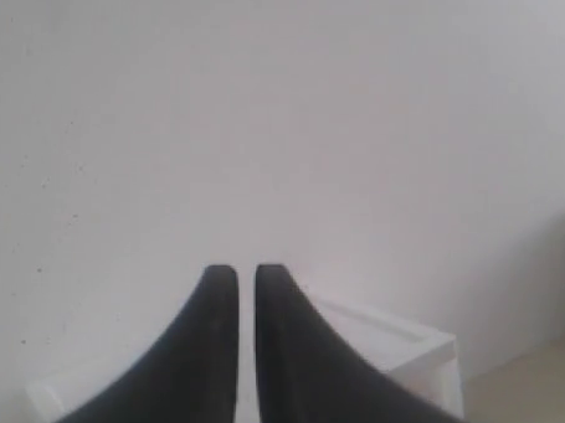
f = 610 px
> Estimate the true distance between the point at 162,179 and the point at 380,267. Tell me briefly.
~333 mm
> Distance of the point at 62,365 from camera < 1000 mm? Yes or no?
Yes.
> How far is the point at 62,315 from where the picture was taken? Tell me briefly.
Depth: 622 mm.
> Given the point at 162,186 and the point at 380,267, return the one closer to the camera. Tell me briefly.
That's the point at 162,186.
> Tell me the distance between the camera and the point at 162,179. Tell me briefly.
Looks like 656 mm.
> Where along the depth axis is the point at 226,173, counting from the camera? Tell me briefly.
Around 695 mm.
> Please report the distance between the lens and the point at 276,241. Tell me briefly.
Looks like 741 mm.
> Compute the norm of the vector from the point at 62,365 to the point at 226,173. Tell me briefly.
Looks like 265 mm.
